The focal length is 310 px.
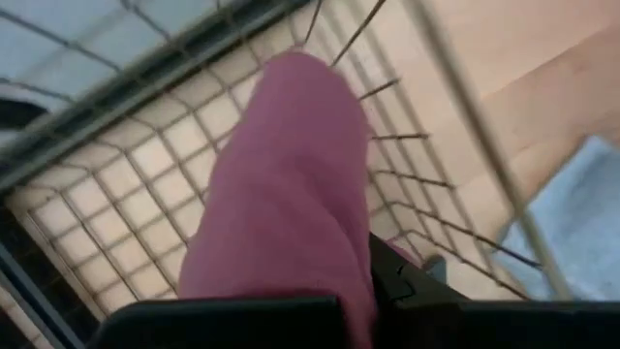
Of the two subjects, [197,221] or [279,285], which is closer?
[279,285]

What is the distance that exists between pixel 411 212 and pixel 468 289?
0.250ft

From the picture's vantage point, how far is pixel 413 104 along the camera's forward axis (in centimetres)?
21.4

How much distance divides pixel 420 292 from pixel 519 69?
21.2 cm

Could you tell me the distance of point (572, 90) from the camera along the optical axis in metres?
0.21

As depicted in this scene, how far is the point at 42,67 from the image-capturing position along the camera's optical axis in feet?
0.68

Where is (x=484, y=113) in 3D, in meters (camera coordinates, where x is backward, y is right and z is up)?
(-0.214, 0.118, 0.044)

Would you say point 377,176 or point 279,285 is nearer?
point 279,285

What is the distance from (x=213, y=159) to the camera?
22.0cm

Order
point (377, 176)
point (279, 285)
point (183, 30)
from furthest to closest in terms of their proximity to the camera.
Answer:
point (377, 176) → point (183, 30) → point (279, 285)

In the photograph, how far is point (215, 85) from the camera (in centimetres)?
21.2

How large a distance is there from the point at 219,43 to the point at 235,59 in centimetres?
2.0

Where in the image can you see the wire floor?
[145,166]

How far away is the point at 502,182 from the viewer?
0.22 m

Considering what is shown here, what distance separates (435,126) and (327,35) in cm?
9.5

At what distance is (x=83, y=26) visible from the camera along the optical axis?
203 millimetres

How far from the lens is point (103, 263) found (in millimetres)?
233

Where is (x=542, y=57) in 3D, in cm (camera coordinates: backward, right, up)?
(-20.8, 15.3, 8.0)
